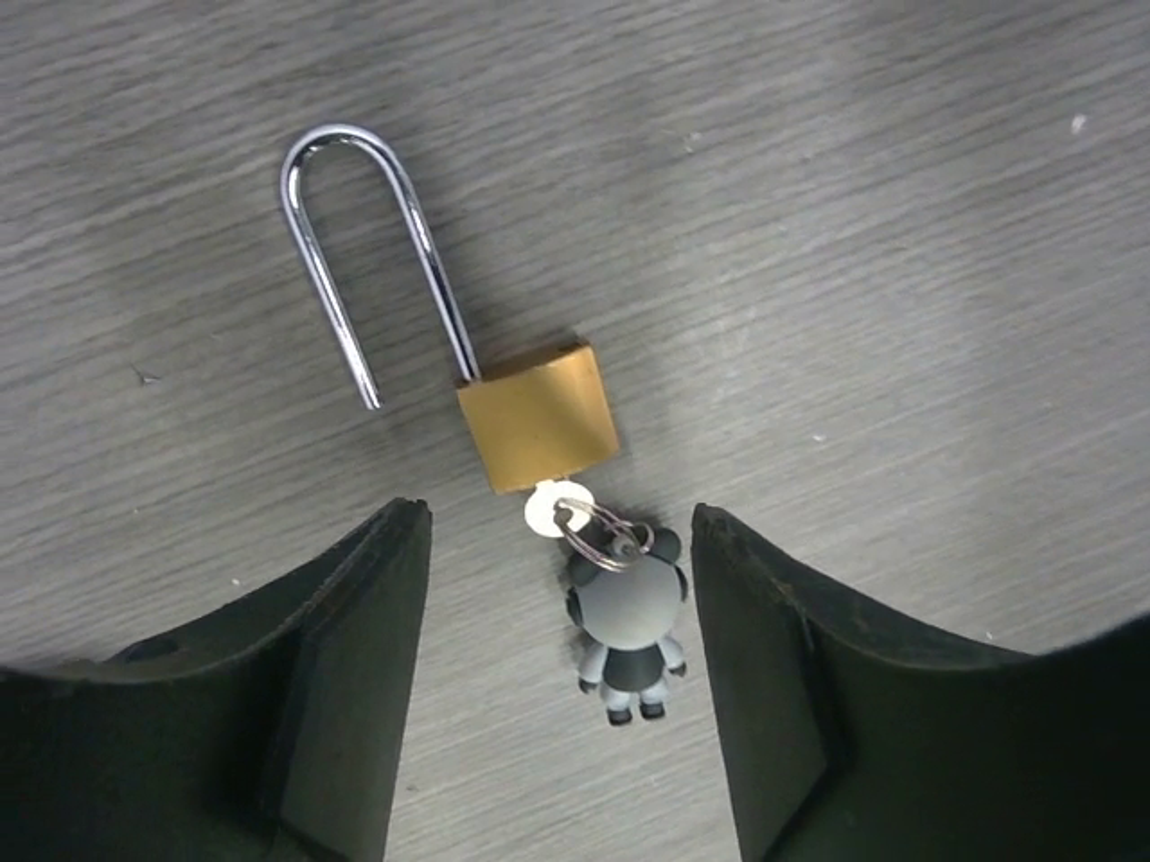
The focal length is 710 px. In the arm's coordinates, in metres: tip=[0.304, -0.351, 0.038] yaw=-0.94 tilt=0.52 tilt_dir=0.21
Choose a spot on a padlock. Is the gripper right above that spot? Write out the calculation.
Padlock: at (536, 413)
Going straight down, the gripper lands at: (547, 491)
Error right in the image: about -0.003 m
Error up in the image: about 0.022 m
Image right, in the arm's axes = (cos(yaw), sin(yaw)) = (cos(-0.94), sin(-0.94)) = (0.590, -0.808)
Image up, in the arm's axes = (-sin(yaw), cos(yaw)) = (0.808, 0.590)
Move = error right * image right + error up * image up = -0.003 * (0.590, -0.808) + 0.022 * (0.808, 0.590) = (0.016, 0.015) m
Target = tip + move = (0.304, -0.351) + (0.016, 0.015) = (0.320, -0.336) m
Length of the move = sqrt(0.016^2 + 0.015^2) = 0.022 m
Lined up (within 0.02 m)? 0.022 >= 0.02, so no
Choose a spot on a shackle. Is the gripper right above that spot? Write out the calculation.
Shackle: at (333, 133)
Going straight down, the gripper lands at: (547, 491)
Error right in the image: about -0.038 m
Error up in the image: about 0.076 m
Image right, in the arm's axes = (cos(yaw), sin(yaw)) = (cos(-0.94), sin(-0.94)) = (0.590, -0.808)
Image up, in the arm's axes = (-sin(yaw), cos(yaw)) = (0.808, 0.590)
Move = error right * image right + error up * image up = -0.038 * (0.590, -0.808) + 0.076 * (0.808, 0.590) = (0.039, 0.076) m
Target = tip + move = (0.304, -0.351) + (0.039, 0.076) = (0.343, -0.275) m
Length of the move = sqrt(0.039^2 + 0.076^2) = 0.085 m
Lined up (within 0.02 m)? 0.085 >= 0.02, so no
